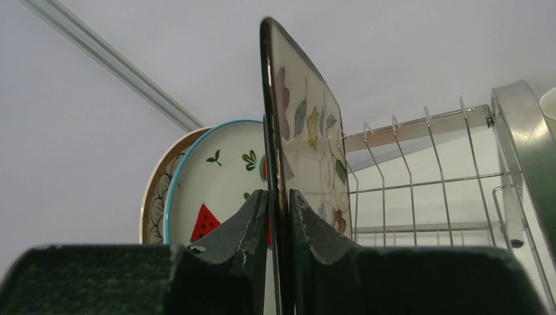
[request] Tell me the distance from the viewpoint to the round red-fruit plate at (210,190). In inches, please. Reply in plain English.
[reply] In this image, the depth of the round red-fruit plate at (210,190) is roughly 8.7 in.
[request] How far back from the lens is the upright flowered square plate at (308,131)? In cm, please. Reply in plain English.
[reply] The upright flowered square plate at (308,131) appears at a camera distance of 17.6 cm.
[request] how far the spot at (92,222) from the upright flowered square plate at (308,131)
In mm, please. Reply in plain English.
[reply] Between the spot at (92,222) and the upright flowered square plate at (308,131), the distance is 378 mm.
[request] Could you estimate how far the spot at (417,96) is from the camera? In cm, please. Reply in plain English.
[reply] The distance between the lens and the spot at (417,96) is 58.5 cm.
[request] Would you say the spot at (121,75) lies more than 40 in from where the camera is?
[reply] No.
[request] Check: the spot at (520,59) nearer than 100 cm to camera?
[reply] Yes.
